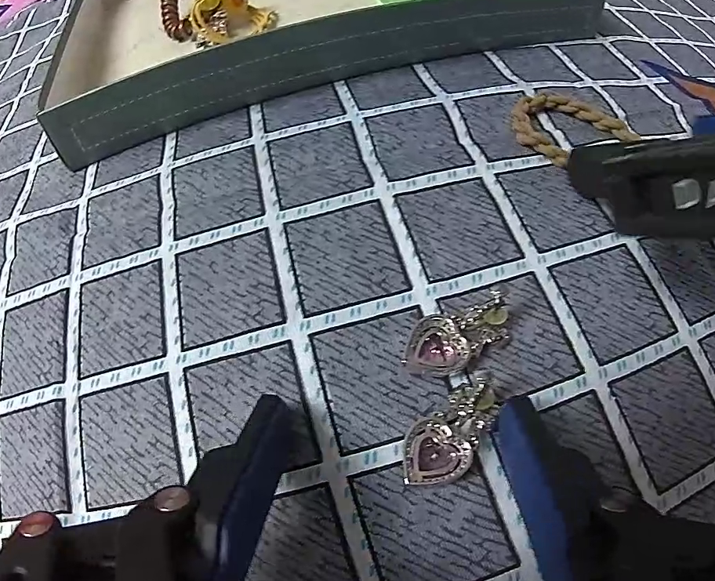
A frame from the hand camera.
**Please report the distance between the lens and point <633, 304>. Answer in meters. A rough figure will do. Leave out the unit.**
0.13

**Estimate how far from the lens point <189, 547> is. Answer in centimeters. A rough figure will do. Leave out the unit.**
7

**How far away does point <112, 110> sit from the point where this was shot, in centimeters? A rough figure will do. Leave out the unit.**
17

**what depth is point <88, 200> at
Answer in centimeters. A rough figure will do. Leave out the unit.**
17

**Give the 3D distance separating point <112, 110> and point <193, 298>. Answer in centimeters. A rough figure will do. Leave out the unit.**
9

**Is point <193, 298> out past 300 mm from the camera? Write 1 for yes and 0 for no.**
0

